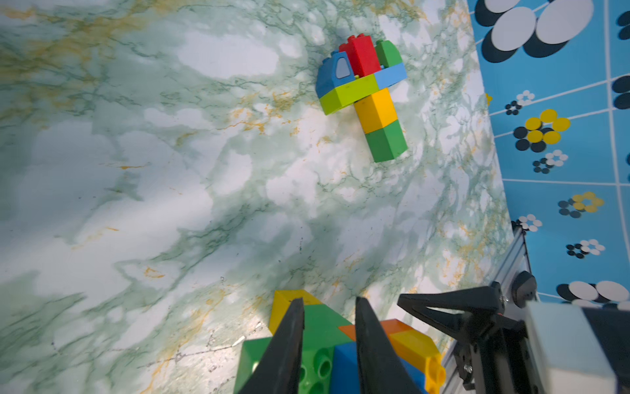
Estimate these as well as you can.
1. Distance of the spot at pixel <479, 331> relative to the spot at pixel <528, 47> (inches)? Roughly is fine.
23 in.
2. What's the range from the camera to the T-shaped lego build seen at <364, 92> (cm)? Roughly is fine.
24 cm.
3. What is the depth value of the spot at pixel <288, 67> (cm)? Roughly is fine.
23 cm.
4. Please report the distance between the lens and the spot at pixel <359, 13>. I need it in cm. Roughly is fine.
29 cm.
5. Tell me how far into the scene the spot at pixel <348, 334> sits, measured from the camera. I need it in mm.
148 mm.
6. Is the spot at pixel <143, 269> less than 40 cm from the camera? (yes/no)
Yes.
